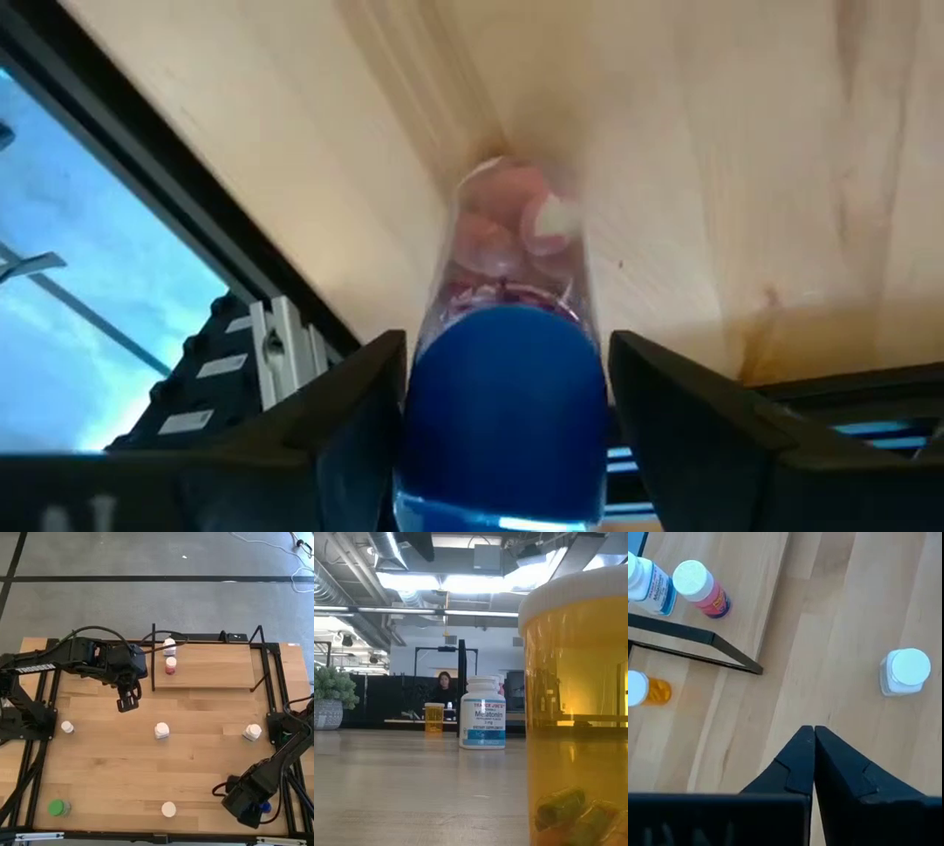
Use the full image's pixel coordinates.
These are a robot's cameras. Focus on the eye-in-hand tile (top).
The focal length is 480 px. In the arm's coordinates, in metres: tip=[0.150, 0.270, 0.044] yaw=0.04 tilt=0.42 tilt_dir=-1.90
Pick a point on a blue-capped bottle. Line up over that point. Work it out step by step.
Blue-capped bottle: pixel (505, 400)
Spot straight below the gripper: (530, 222)
Gap right in the image ≈ 0.000 m
Gap up in the image ≈ 0.017 m, ignoring height (the point only appears below the landing spot because of the viewpoint)
Image right, in the arm's axes = (cos(yaw), sin(yaw)) = (cos(0.04), sin(0.04)) = (0.999, 0.040)
Image up, in the arm's axes = (-sin(yaw), cos(yaw)) = (-0.040, 0.999)
Move = gap right * image right + gap up * image up = 0.000 * (0.999, 0.040) + 0.017 * (-0.040, 0.999) = (-0.001, 0.017) m
Goal = tip + move = (0.150, 0.270) + (-0.001, 0.017) = (0.149, 0.287) m
Distance to move = sqrt((-0.001)^2 + 0.017^2) = 0.017 m
Lined up already (within 0.02 m)? 0.017 < 0.02, so yes
